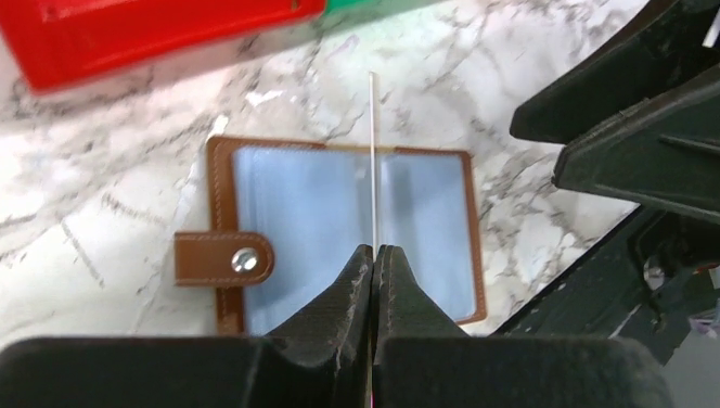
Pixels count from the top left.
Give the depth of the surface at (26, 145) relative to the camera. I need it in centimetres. 18.1 centimetres
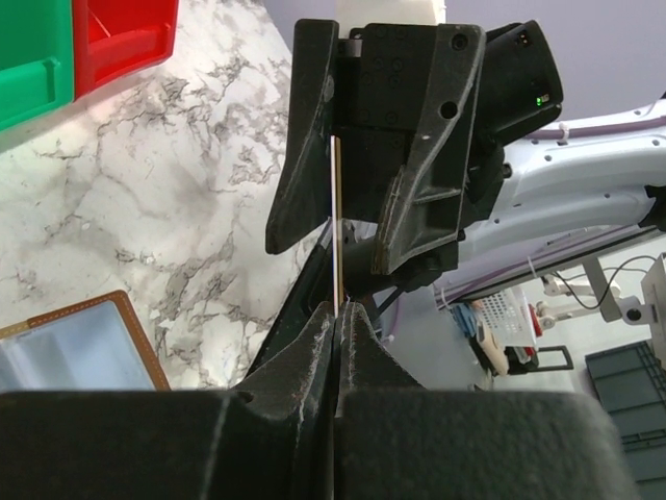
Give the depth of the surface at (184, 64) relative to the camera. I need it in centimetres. 42.8 centimetres
